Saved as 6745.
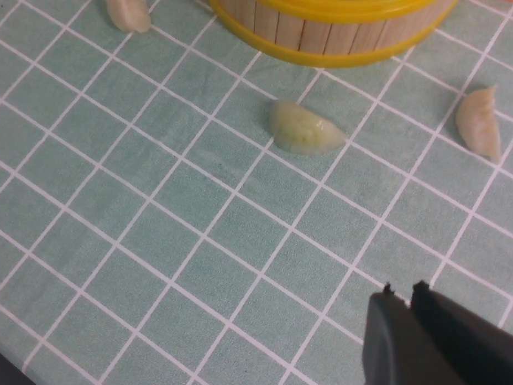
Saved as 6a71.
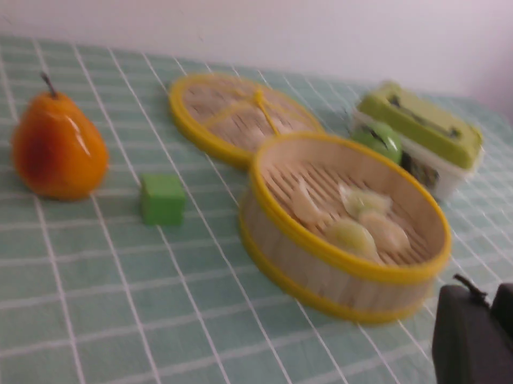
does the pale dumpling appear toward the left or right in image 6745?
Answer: right
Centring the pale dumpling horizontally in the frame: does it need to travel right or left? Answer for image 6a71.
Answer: left
